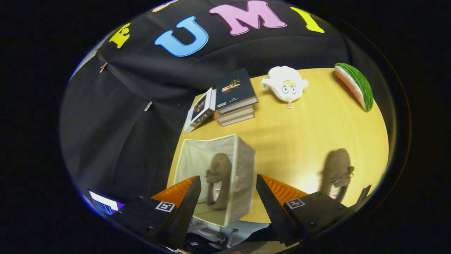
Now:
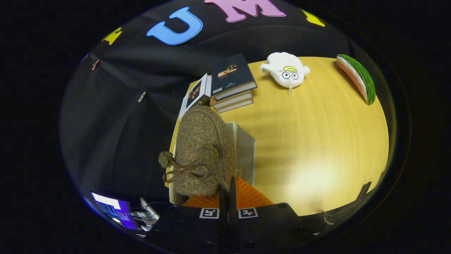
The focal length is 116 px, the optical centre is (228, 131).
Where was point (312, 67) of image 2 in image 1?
[310, 80]
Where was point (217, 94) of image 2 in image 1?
[221, 108]
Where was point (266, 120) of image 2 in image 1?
[267, 132]
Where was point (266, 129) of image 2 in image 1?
[267, 142]
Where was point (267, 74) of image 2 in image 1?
[268, 89]
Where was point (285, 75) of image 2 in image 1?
[285, 90]
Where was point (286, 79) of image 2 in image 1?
[286, 94]
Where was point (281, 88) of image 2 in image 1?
[281, 102]
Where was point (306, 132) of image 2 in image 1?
[304, 143]
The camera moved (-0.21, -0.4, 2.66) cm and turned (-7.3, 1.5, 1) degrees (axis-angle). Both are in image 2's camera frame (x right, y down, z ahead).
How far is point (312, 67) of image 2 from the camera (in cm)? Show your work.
Match in image 1: (310, 80)
Lens distortion: too large to triangulate
Depth by eye ≈ 36.0 cm
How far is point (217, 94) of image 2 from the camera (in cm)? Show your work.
Match in image 1: (221, 108)
Lens distortion: too large to triangulate
Depth by eye ≈ 38.3 cm
